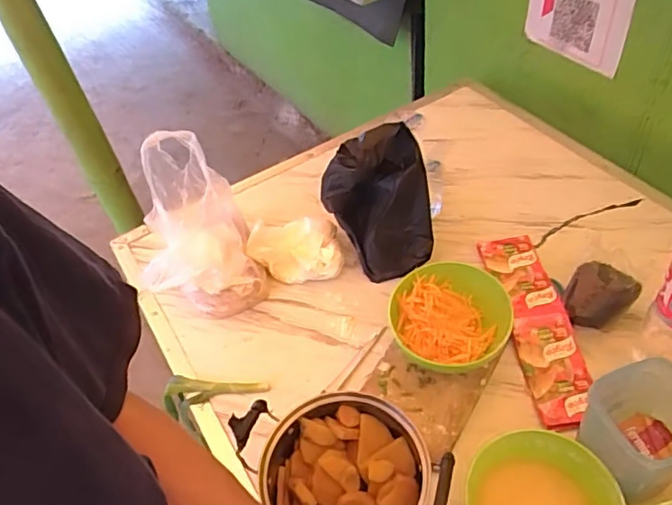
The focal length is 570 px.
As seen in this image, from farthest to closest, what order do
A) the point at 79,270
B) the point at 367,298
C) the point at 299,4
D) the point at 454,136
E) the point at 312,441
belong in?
the point at 299,4 > the point at 454,136 > the point at 367,298 > the point at 312,441 > the point at 79,270

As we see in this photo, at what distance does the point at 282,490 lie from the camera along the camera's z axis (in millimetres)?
639

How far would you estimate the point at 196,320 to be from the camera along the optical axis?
858 mm

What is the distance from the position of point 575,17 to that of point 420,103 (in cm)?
32.5

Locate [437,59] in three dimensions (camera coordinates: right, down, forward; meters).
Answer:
(0.247, -0.468, 1.394)

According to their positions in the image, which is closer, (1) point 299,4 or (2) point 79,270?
(2) point 79,270

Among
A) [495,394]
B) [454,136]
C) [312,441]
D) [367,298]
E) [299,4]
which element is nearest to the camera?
[312,441]

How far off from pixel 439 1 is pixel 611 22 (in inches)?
16.68

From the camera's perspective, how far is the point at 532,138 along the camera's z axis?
1.075 meters

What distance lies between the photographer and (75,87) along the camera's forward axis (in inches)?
52.25

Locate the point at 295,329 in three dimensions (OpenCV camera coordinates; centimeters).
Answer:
(-5.8, 11.2, 83.4)

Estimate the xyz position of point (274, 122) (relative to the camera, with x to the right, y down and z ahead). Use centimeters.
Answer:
(-25.4, -53.5, 235.4)

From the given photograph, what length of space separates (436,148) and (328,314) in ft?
1.395

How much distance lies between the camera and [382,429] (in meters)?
0.660

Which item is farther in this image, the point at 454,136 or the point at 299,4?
the point at 299,4

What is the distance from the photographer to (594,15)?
100.3cm

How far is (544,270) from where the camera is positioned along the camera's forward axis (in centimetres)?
84.1

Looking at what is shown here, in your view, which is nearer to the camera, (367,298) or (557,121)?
(367,298)

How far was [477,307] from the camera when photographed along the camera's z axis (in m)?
0.754

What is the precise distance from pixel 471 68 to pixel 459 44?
6.2cm

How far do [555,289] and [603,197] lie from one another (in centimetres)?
24.3

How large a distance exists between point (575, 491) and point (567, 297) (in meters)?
0.278

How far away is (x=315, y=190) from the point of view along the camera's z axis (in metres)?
1.017
